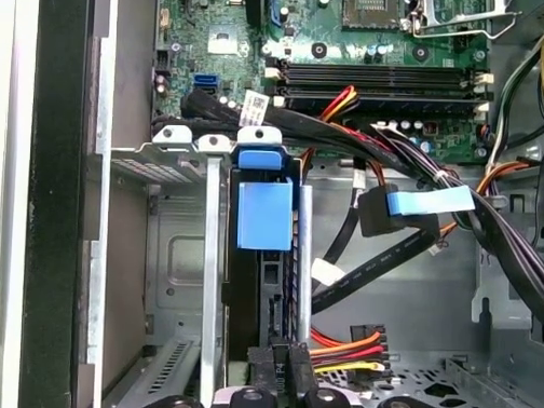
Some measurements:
<question>Distance of the disk seen at column 263, row 219 from the lens?</question>
<answer>Approximately 17 cm.</answer>
<question>From the camera, how far is the surface at column 258, row 254?</question>
<answer>Approximately 17 cm.</answer>
<question>What depth would a depth sensor at the camera report for the surface at column 400, row 117?</question>
<answer>Approximately 31 cm.</answer>
<question>Is the surface at column 259, row 308 or is the surface at column 44, row 185 the farther one from the camera?</question>
<answer>The surface at column 259, row 308.</answer>
<question>Estimate the distance from the camera to the surface at column 182, row 195.</question>
<answer>Approximately 31 cm.</answer>
